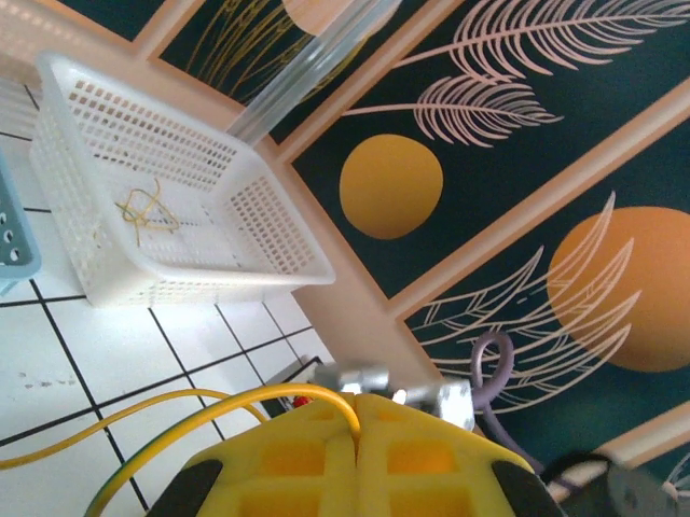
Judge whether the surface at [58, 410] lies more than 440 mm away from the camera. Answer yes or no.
no
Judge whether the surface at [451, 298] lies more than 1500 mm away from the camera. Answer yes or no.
no
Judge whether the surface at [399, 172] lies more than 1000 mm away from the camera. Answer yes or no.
no
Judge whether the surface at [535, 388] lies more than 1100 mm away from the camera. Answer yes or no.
no
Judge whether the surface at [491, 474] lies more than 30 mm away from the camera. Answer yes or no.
yes
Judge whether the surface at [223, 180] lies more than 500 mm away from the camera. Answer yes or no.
yes
